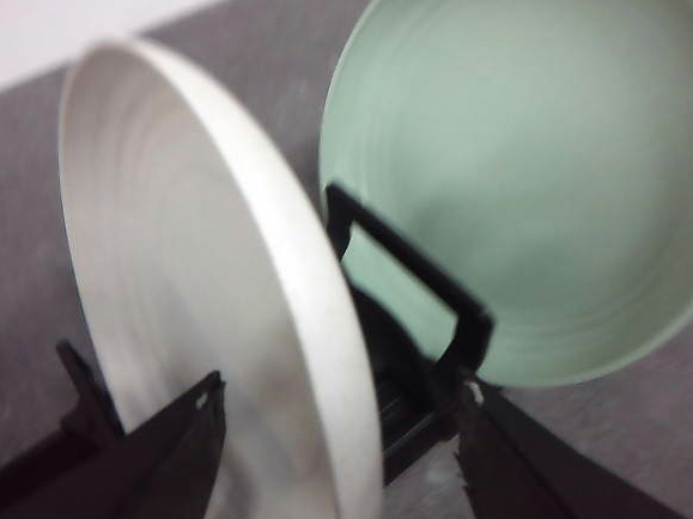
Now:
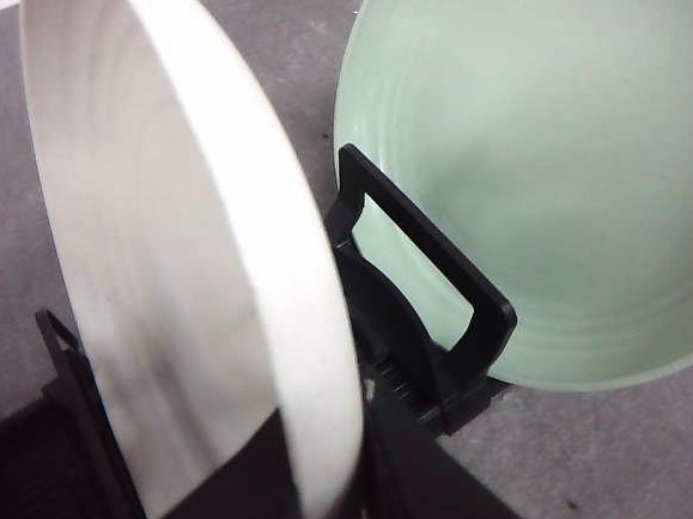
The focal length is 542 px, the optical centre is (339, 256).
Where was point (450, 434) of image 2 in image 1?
[447, 441]
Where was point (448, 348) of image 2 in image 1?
[436, 358]
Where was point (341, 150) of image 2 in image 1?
[330, 186]
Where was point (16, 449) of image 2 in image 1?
[36, 479]
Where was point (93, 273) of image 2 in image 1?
[111, 306]
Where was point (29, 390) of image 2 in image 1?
[45, 425]
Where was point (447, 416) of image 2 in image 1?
[442, 422]
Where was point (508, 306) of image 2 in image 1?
[489, 309]
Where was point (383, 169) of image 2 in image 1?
[368, 204]
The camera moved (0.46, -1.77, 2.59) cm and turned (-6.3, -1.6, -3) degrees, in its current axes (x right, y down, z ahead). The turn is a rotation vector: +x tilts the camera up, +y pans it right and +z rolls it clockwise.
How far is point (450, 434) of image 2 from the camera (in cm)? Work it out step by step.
Same point in image 1: (447, 441)
Lens distortion: small
Without the rotation = (447, 441) rotated by (6.3, 1.6, 3) degrees = (451, 383)
Shift in y = 383 - 434 = -51 px
Pixels from centre = 383 - 256 = 127 px
Depth = (focal length · move down - pixels from centre · move ahead) / shift = (542 · (-1.77) - 127 · 2.59) / (-51) = (-959.34 - 328.93) / (-51) = -1288.27 / (-51) = 25.3 cm
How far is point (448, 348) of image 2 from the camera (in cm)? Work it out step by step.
Same point in image 1: (436, 358)
Lens distortion: small
Without the rotation = (436, 358) rotated by (6.3, 1.6, 3) degrees = (446, 303)
Shift in y = 303 - 348 = -45 px
Pixels from centre = 303 - 256 = 47 px
Depth = (focal length · move down - pixels from centre · move ahead) / shift = (542 · (-1.77) - 47 · 2.59) / (-45) = (-959.34 - 121.73) / (-45) = -1081.07 / (-45) = 24.0 cm
